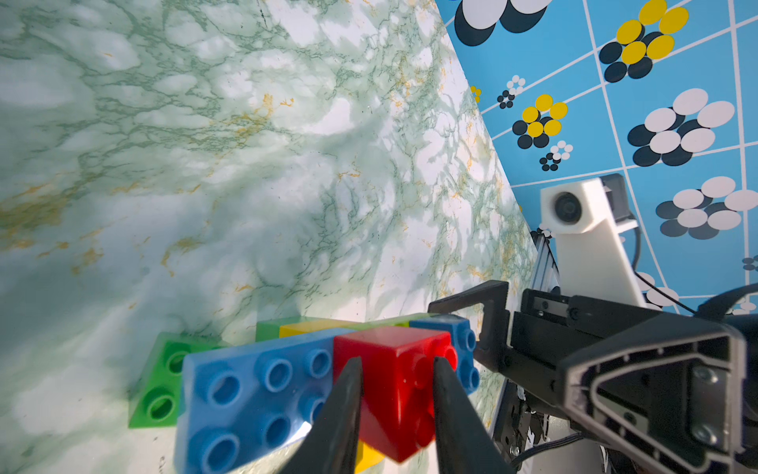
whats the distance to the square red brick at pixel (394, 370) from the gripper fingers 12 mm away.
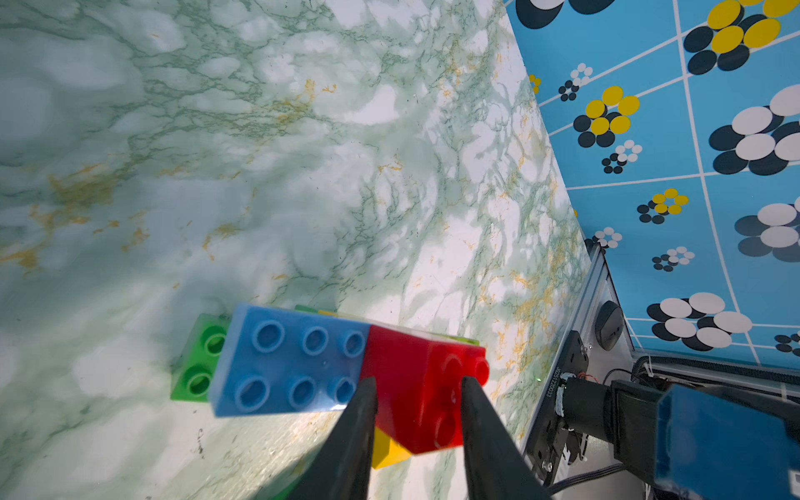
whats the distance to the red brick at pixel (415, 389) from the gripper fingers 8 mm away.
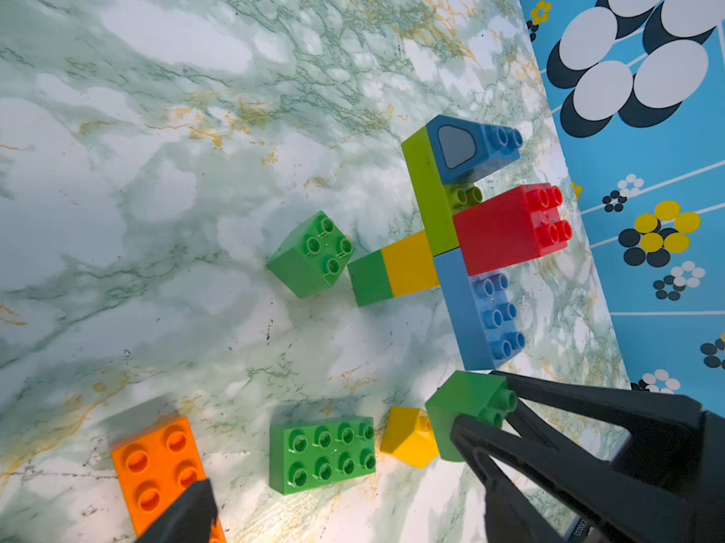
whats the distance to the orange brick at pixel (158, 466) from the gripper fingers 104 mm away.
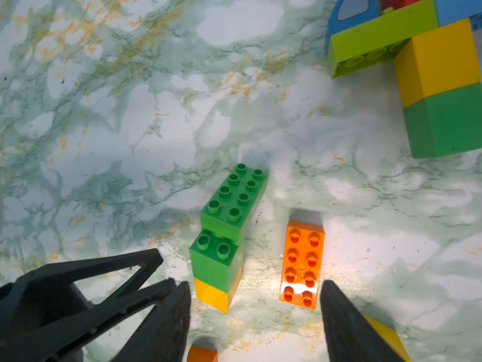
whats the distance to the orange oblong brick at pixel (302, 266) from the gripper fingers 90 mm away.
